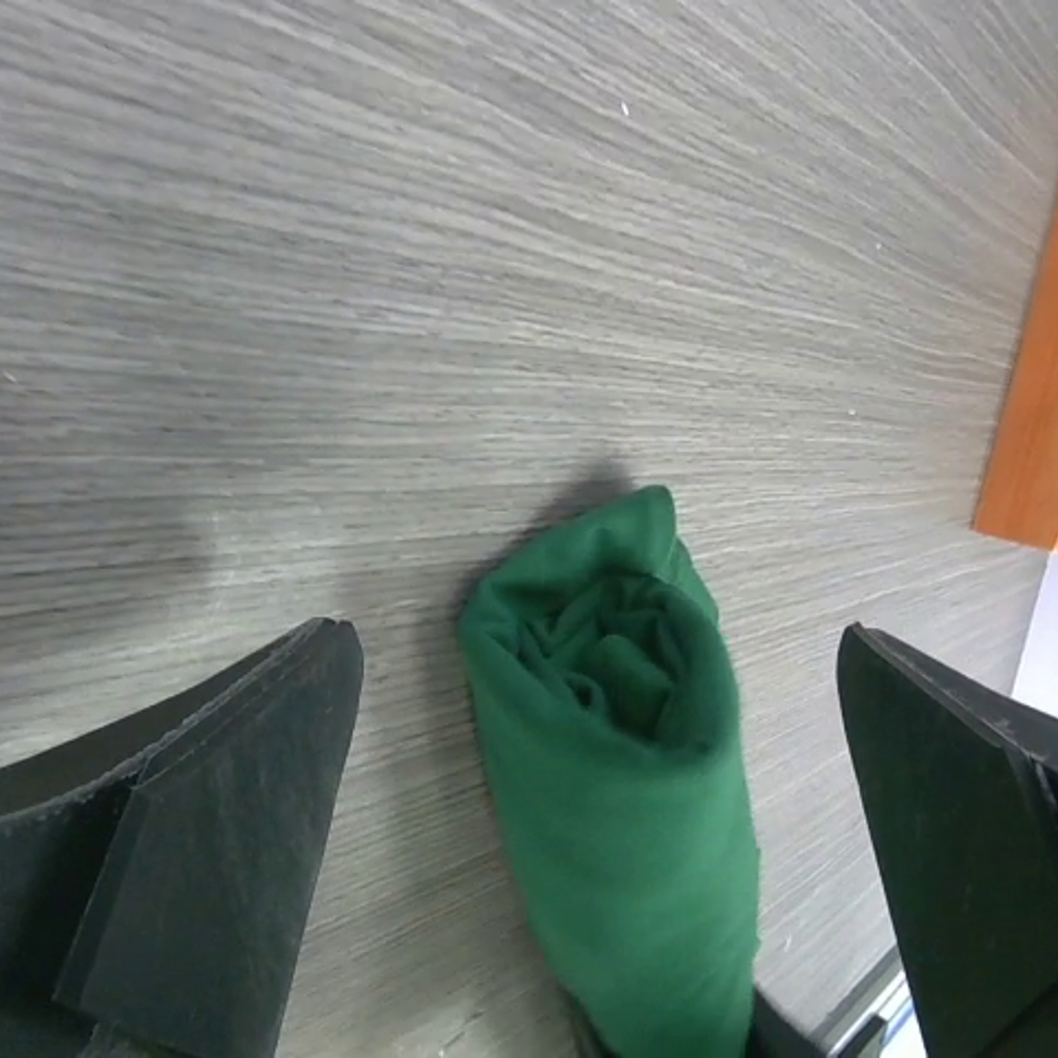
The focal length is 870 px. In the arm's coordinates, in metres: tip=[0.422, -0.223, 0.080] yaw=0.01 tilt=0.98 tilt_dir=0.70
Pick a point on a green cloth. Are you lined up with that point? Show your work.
Green cloth: at (594, 644)
Where the gripper would land, going straight down: (377, 557)
Gap right in the image ≈ 0.045 m
Gap up in the image ≈ -0.030 m
Image right, in the arm's axes = (cos(yaw), sin(yaw)) = (cos(0.01), sin(0.01)) = (1.000, 0.010)
Image up, in the arm's axes = (-sin(yaw), cos(yaw)) = (-0.010, 1.000)
Move = gap right × image right + gap up × image up = 0.045 × (1.000, 0.010) + (-0.030) × (-0.010, 1.000) = (0.045, -0.030) m
Target = tip + move = (0.422, -0.223) + (0.045, -0.030) = (0.467, -0.253) m
Length of the move = √(0.045² + (-0.030)²) = 0.054 m
Lined up (within 0.02 m)? 0.054 ≥ 0.02, so no
